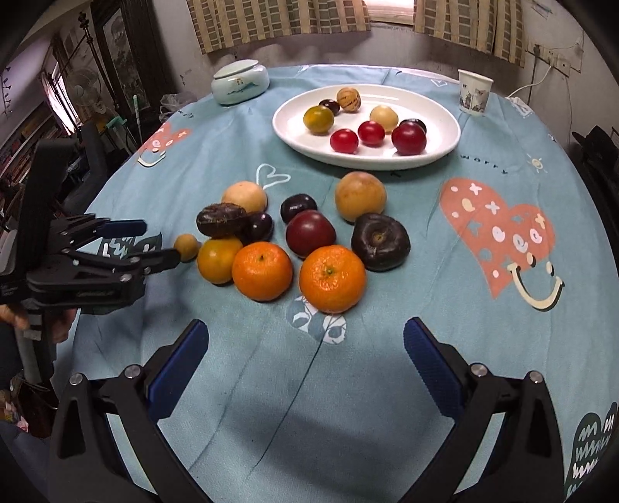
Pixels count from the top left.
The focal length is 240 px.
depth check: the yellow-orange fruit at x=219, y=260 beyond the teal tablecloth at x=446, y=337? yep
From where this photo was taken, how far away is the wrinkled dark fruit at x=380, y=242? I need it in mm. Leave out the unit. 172
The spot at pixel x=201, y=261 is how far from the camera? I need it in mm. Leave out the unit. 178
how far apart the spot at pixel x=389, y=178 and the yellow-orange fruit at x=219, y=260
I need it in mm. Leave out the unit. 186
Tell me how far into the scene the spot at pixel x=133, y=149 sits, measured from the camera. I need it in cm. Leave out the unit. 143.8
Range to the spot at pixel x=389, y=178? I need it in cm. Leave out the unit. 23.4
